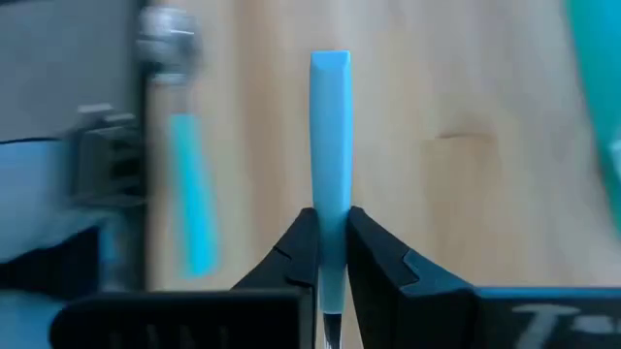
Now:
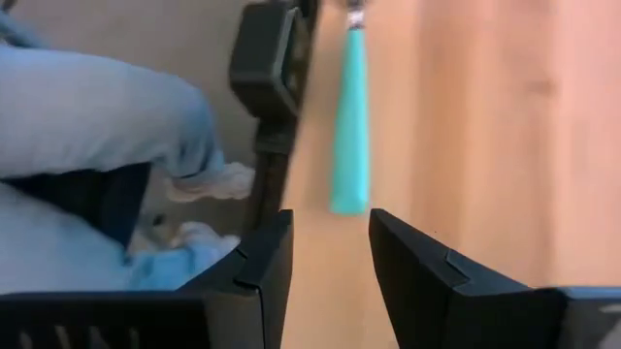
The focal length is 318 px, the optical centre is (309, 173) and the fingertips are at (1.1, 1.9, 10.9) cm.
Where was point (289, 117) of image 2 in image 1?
[134, 212]
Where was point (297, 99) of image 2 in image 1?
[141, 191]
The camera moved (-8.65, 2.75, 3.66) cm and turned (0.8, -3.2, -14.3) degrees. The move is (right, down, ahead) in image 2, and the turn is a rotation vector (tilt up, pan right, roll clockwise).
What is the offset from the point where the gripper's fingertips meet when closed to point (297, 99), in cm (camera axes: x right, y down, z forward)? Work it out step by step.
Match in image 1: (141, 191)
Lens distortion: small
With the camera's turn undone = (141, 191) rotated by (-0.8, 3.2, 14.3) degrees = (163, 156)
Disparity in x = 163 − 297 = -134 px
Pixels from centre = 163 − 309 = -146 px
Depth = (focal length × move right − pixels from centre × move ahead) ÷ disparity = (318 × (-8.65) − (-146) × 3.66) ÷ (-134) = (-2750.7 − (-534.36)) ÷ (-134) = -2216.34 ÷ (-134) = 16.5 cm
Right of the camera = (x − centre x) × depth ÷ focal length = (297 − 309) × 16.5 ÷ 318 = -0.6 cm
Down from the camera = (y − centre y) × depth ÷ focal length = (99 − 173) × 16.5 ÷ 318 = -3.8 cm
From the fingertips = (right, down, depth) − fingertips = (-0.6, -3.8, 16.5) − (1.1, 1.9, 10.9) = (-1.7, -5.7, 5.6) cm
Between the fingers? no
